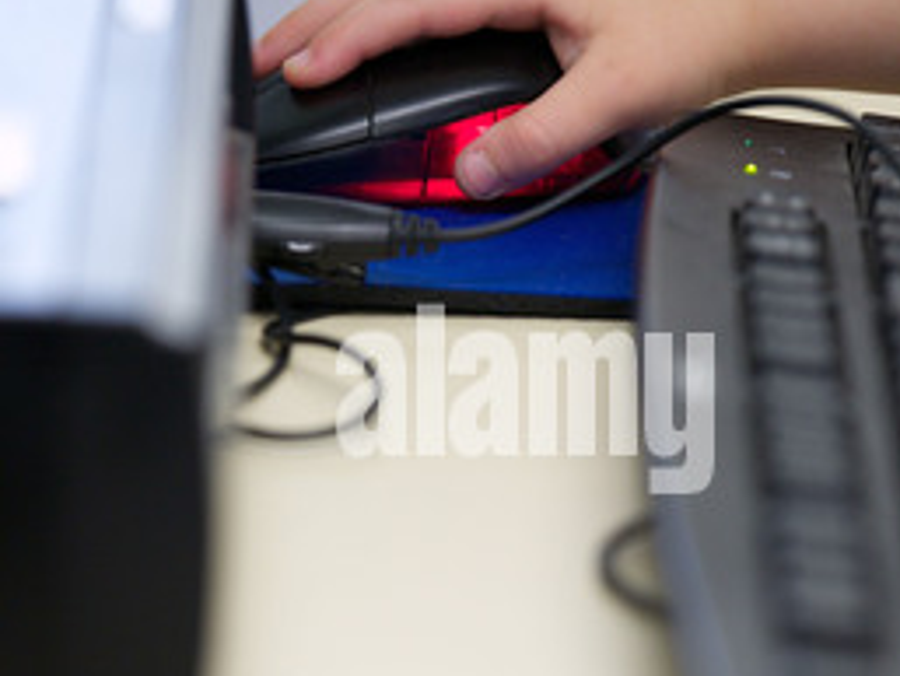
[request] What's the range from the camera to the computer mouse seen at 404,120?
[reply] approx. 91.4 cm
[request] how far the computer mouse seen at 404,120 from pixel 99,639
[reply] approx. 30.7 cm
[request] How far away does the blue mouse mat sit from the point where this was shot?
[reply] approx. 91.0 cm
